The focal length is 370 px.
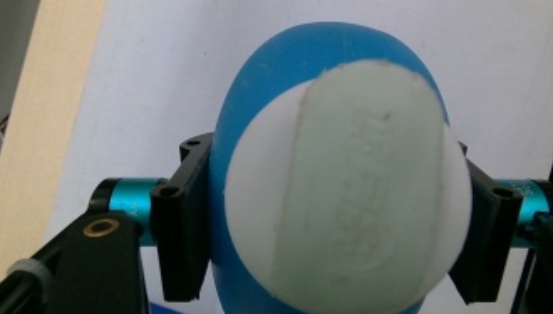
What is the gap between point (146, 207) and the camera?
3.31 inches

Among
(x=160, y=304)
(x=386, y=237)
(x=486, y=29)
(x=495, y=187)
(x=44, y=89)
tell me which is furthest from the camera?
(x=44, y=89)

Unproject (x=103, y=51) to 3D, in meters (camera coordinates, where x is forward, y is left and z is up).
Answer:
(0.405, 0.192, 0.117)

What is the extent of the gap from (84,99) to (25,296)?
1.291 ft

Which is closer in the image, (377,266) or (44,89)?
(377,266)

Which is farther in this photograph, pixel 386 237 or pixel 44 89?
pixel 44 89

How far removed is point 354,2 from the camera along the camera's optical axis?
1.239 feet

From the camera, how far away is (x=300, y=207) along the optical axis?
0.061 m

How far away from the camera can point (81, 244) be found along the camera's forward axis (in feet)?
0.222

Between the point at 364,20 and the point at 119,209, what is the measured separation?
35.5 centimetres

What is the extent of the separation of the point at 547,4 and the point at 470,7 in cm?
7.8

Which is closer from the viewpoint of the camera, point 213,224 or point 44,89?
point 213,224

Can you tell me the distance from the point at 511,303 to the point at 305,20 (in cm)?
36.6

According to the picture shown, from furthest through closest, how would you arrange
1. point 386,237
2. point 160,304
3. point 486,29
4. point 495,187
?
point 160,304 > point 486,29 > point 495,187 > point 386,237

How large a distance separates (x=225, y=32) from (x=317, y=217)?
36.5 cm

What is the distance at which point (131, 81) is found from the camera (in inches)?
15.82

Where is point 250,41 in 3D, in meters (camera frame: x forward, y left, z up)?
(0.388, 0.028, 0.124)

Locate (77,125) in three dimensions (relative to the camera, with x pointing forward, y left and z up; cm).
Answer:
(41.0, 22.1, 3.6)

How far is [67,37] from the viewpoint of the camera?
1.419 ft

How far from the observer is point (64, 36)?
1.421 feet

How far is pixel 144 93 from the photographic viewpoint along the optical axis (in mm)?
401

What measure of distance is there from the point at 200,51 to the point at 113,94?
4.28 inches

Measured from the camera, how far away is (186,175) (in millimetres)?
86
